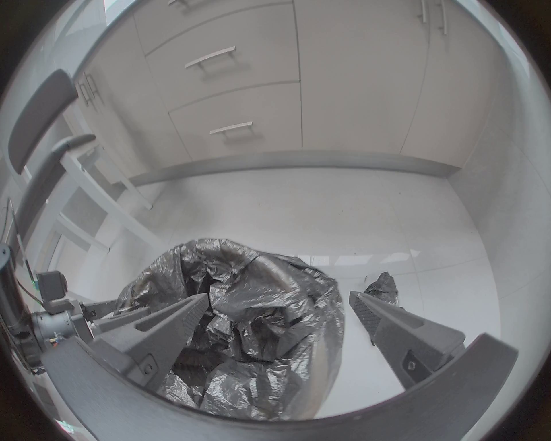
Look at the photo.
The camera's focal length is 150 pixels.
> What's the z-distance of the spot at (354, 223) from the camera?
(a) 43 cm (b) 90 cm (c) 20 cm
(a)
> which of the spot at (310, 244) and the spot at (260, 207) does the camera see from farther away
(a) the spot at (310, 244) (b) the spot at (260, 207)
(b)
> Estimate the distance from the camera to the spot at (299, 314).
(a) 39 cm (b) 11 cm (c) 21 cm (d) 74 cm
(b)
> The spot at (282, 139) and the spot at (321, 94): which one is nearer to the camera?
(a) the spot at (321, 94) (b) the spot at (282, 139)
(a)
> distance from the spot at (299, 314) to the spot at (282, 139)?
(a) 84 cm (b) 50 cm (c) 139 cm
(b)
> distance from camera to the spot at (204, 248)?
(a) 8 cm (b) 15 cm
(b)
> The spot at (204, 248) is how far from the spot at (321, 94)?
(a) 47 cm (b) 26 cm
(a)
